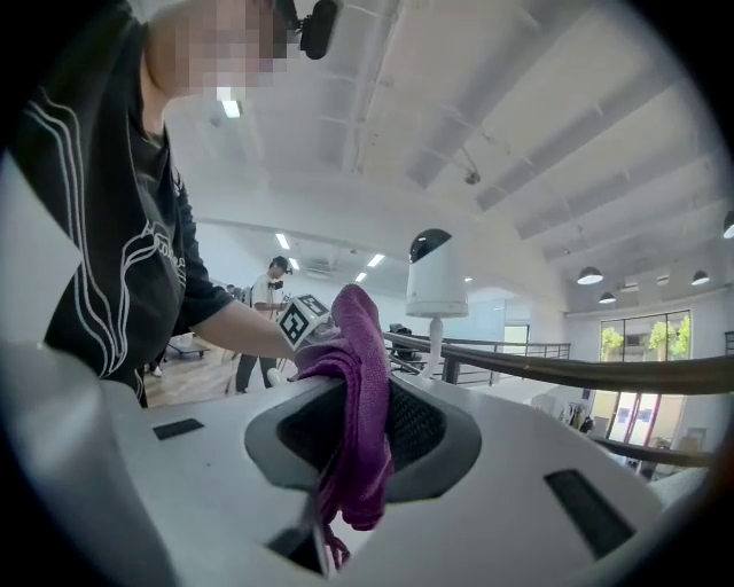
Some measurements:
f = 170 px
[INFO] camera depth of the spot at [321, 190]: 2.57 metres
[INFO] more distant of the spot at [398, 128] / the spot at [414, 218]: the spot at [414, 218]
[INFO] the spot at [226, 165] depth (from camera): 2.15 metres
